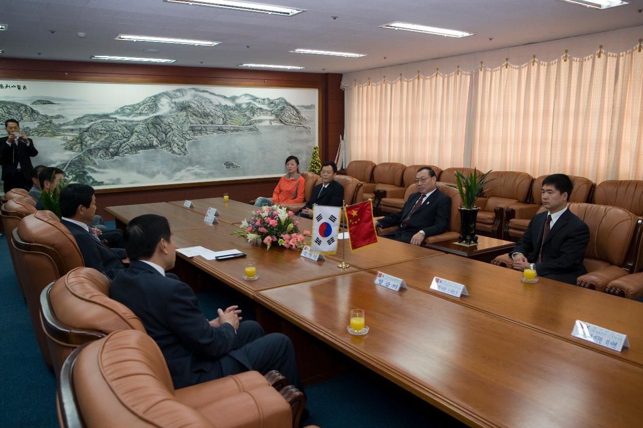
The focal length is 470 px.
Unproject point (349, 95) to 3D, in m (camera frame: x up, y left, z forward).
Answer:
(2.53, -0.59, 9.98)

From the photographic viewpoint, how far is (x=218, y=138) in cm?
899

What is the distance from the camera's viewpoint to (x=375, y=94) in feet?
30.7

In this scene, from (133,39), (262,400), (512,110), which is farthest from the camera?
(512,110)

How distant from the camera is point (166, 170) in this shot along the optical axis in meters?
8.57

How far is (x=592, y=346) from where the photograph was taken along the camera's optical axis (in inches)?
73.5

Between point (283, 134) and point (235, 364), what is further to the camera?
point (283, 134)

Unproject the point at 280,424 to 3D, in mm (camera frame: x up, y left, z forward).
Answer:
(-758, 147, 1682)

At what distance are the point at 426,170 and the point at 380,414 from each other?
2458 millimetres

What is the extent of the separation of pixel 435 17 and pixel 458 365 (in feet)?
13.3

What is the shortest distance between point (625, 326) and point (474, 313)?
24.9 inches

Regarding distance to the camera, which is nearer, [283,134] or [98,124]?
[98,124]

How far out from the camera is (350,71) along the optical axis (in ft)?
31.9

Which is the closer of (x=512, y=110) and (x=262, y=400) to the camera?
(x=262, y=400)

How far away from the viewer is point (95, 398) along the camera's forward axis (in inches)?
34.6

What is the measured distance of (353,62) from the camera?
823cm

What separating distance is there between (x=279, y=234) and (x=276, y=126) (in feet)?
20.7

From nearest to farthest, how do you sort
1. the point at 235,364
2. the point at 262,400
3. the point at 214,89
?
1. the point at 262,400
2. the point at 235,364
3. the point at 214,89

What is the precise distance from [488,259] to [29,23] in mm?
5056

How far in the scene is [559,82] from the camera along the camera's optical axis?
640cm

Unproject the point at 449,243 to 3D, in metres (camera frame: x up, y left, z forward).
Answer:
(-0.25, -1.11, 4.04)

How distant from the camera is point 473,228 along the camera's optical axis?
3894 mm

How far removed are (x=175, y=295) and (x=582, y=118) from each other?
614 centimetres
